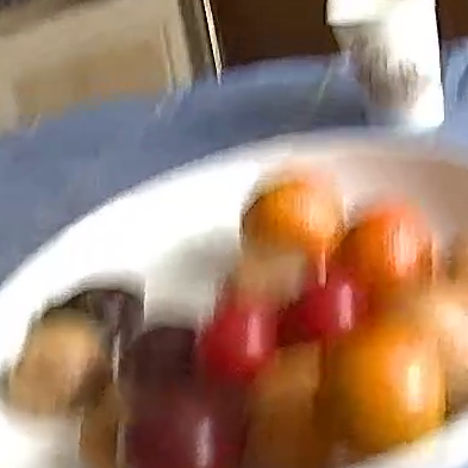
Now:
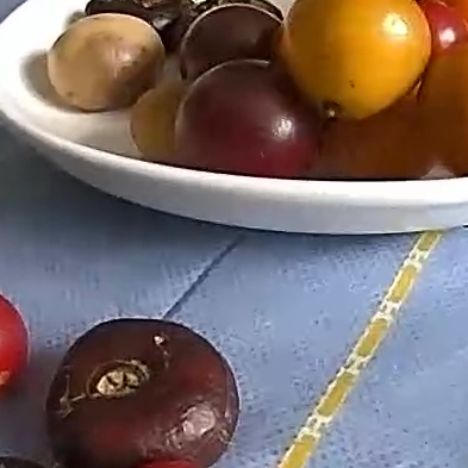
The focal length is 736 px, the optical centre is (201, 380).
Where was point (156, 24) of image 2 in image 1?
[99, 327]
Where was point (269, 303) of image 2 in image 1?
out of view
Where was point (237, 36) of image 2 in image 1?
[164, 339]
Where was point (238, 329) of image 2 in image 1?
out of view
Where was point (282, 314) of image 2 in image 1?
out of view
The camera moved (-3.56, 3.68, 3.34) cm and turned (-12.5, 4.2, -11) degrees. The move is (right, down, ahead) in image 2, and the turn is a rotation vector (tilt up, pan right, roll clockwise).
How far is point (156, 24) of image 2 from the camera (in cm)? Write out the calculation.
Match in image 1: (99, 327)
Lens distortion: too large to triangulate
Depth by eye ~ 27.1 cm
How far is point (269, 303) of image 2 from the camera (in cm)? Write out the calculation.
Match in image 1: out of view, so can't triangulate
Depth by eye ~ 19.2 cm
